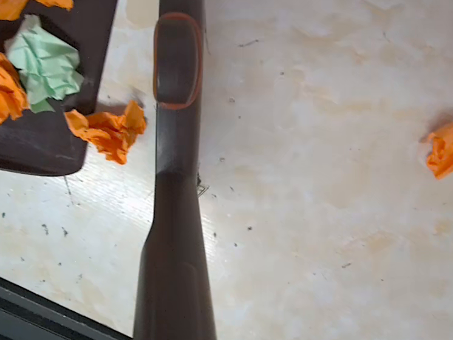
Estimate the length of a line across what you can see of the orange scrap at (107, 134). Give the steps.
Real size: about 3.1 cm
Edges: (104, 112), (112, 160)
Size in the image = sqrt((112 - 104)^2 + (160 - 112)^2) = 49 px
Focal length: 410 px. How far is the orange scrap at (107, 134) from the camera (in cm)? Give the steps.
Depth = focal length * real size / size in the image = 410 * 3.1 / 49 = 25.9 cm
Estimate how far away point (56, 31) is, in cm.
25.7
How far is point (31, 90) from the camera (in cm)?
25.6
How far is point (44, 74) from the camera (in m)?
0.254
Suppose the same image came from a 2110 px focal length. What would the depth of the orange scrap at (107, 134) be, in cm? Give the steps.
Depth = focal length * real size / size in the image = 2110 * 3.1 / 49 = 133.5 cm
